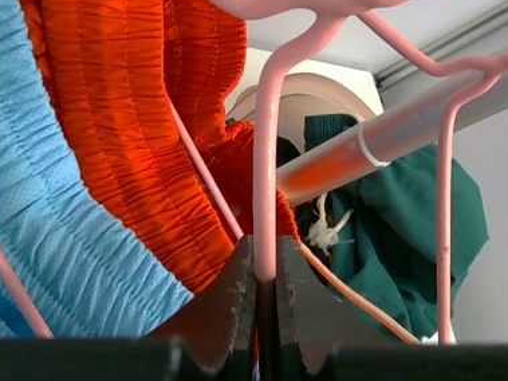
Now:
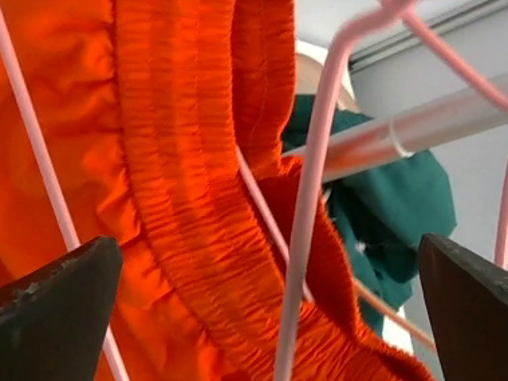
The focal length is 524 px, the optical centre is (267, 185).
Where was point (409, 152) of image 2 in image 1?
[383, 161]
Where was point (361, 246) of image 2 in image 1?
[382, 264]
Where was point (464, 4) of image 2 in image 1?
[489, 9]
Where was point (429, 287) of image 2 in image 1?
on the gripper
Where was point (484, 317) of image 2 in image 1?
on the gripper
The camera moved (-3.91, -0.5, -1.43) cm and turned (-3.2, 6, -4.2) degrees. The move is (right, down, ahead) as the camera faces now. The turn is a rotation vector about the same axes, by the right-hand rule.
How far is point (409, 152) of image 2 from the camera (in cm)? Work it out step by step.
Same point in image 1: (383, 161)
Lens distortion: small
With the camera's turn undone = (383, 161) rotated by (3.2, -6, 4.2) degrees = (329, 139)
Parallax in x = 329 - 409 = -80 px
Pixels from centre = 329 - 267 = 62 px
Depth = (focal length · move right - pixels from centre · move ahead) / parallax = (524 · (-3.91) - 62 · (-1.43)) / (-80) = (-2048.84 - (-88.66)) / (-80) = -1960.18 / (-80) = 24.5 cm
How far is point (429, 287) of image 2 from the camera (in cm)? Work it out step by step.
Same point in image 1: it moves with the camera, so can't triangulate
Depth by eye ≈ 13.8 cm
